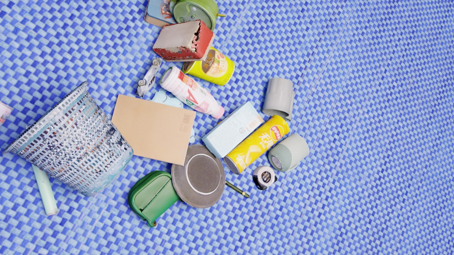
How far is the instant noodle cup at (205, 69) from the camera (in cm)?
92.9
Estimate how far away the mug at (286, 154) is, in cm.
101.0
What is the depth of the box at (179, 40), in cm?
85.7
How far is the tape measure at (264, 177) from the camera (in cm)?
99.3
